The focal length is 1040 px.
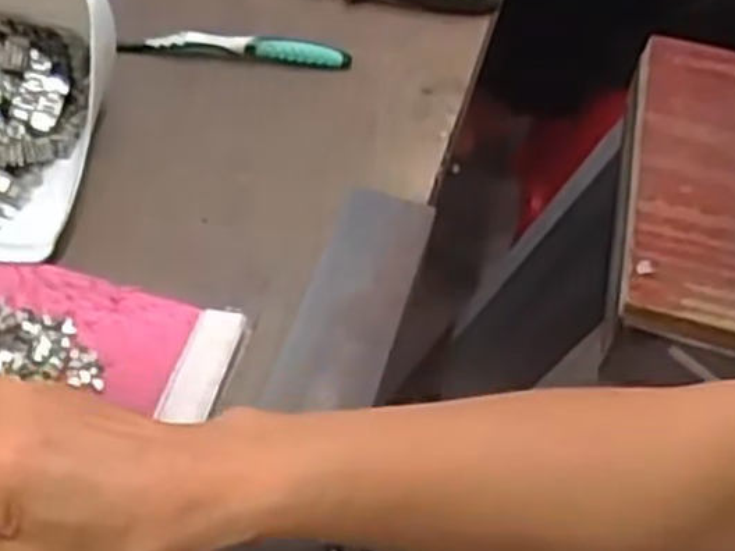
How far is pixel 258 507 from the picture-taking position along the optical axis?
1.183 feet

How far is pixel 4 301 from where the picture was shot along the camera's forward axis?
18.71 inches

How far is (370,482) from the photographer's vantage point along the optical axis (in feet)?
1.235

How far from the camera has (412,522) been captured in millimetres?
383

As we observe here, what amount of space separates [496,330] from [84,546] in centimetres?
69.8

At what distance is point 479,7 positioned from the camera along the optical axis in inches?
28.45

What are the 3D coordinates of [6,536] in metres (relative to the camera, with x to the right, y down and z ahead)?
(-0.121, 0.087, 0.346)

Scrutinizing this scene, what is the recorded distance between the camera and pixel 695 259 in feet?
2.081

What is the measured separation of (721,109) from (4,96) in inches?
19.35

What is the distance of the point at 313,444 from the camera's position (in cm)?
38.1

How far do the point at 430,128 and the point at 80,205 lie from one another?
0.217m

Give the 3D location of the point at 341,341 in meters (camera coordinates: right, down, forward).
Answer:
(-0.013, 0.031, 0.501)

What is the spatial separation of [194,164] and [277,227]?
7.1 cm

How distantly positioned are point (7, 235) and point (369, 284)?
0.184 metres

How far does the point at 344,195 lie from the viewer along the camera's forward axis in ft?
1.865

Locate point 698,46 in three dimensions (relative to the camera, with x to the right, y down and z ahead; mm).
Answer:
(248, -174, 795)

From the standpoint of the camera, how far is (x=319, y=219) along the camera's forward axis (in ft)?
1.822

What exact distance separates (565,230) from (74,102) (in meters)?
0.476
